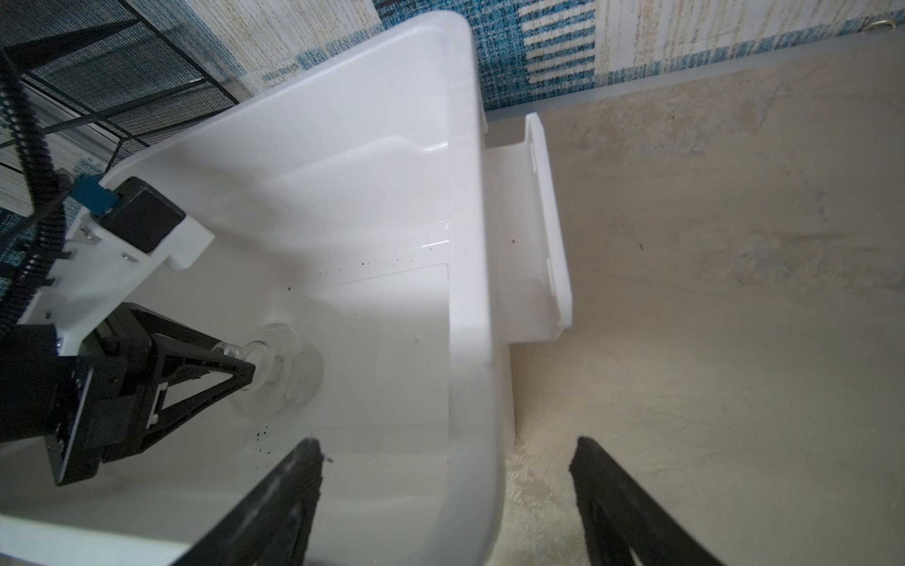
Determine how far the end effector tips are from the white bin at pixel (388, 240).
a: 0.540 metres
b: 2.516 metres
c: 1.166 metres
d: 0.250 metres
d
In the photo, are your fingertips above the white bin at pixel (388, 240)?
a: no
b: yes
a
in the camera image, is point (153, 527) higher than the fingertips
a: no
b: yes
a
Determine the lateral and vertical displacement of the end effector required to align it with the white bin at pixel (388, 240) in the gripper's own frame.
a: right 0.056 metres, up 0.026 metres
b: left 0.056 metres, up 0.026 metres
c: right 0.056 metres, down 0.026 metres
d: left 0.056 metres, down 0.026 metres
d
